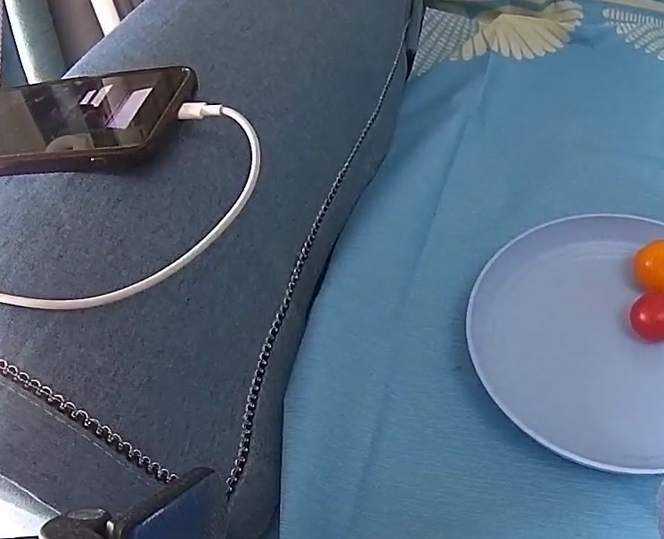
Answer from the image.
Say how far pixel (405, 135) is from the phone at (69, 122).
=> 11.7 inches
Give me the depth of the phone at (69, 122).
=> 13.1 inches
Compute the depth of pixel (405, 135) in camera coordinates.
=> 21.6 inches
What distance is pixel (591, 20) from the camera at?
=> 24.0 inches
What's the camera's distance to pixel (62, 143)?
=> 12.7 inches
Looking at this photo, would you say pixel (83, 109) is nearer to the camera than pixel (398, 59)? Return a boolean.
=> True
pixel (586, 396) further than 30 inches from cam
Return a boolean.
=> False
